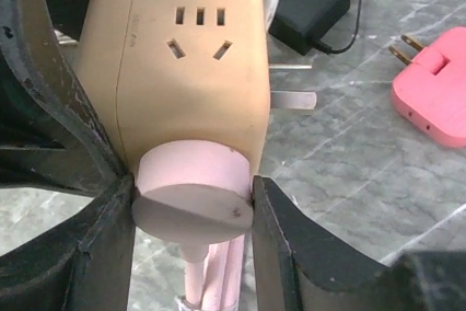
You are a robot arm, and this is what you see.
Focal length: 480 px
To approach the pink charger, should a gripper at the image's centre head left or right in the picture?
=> right
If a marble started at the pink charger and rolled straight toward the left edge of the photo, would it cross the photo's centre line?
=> yes
